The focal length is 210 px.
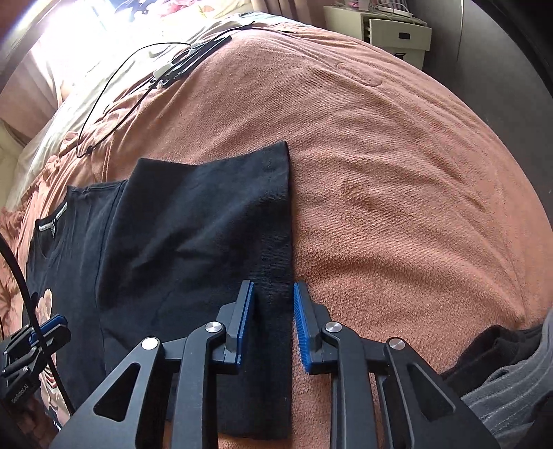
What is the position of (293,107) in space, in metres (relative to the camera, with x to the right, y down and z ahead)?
(0.017, -0.112, 0.167)

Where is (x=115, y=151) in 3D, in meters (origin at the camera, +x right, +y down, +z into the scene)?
(-0.206, -0.111, 0.212)

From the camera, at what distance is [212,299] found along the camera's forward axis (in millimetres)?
125

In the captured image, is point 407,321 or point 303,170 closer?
point 407,321

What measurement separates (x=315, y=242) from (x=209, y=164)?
11.6 centimetres

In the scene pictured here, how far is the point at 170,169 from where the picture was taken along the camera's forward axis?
179 mm

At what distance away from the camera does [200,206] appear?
157 mm

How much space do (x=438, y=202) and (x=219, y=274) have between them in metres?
0.148

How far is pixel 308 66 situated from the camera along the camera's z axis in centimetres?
17.1

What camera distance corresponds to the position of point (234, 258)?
13.0 centimetres

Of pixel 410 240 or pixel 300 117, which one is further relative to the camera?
pixel 300 117

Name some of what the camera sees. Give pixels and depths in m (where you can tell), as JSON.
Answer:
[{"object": "sleeve hem", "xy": [276, 241], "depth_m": 0.128}, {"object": "cabinet", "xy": [397, 33]}, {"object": "salmon bedspread", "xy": [397, 180], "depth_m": 0.121}]

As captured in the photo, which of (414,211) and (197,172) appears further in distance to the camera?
(197,172)

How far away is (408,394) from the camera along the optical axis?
0.043 metres

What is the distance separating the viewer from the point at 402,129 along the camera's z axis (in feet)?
0.437

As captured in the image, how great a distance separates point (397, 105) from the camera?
14.0cm

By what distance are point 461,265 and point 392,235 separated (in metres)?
0.051

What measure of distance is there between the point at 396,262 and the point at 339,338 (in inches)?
2.34
